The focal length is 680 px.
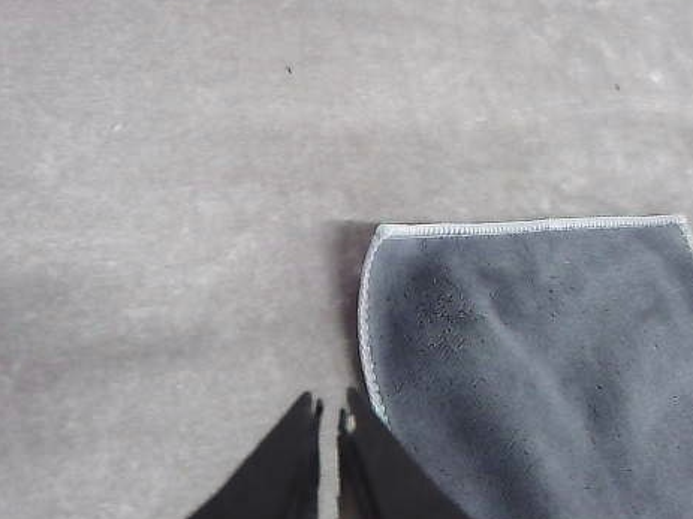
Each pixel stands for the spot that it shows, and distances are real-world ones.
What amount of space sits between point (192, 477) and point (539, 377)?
17.4 cm

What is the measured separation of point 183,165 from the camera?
307mm

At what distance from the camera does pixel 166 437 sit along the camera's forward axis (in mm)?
260

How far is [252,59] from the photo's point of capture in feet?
1.13

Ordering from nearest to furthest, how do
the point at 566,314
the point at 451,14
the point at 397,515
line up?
the point at 397,515 < the point at 566,314 < the point at 451,14

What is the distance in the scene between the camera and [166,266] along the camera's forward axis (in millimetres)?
286

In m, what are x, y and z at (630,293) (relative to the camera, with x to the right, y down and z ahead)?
(0.158, 0.019, 0.385)

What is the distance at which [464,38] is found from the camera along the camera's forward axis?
0.41 meters

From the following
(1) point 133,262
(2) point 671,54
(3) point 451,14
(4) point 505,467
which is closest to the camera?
(1) point 133,262

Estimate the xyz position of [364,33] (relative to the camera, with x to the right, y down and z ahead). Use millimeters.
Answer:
(10, -128, 383)

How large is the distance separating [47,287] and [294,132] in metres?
0.14

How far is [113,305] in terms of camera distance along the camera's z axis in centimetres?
27.1

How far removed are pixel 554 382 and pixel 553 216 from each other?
98 millimetres

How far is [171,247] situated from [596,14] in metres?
0.35

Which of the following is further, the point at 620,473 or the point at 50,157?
the point at 620,473

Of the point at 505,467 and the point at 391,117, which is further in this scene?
the point at 391,117

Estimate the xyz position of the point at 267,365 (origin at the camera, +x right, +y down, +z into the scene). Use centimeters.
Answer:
(-3.4, 4.5, 28.7)

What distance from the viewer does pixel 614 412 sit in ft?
1.13

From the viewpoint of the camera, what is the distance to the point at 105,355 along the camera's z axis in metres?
0.26

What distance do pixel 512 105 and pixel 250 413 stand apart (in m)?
0.25

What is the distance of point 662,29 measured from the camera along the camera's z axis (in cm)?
50.3

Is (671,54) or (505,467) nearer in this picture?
(505,467)
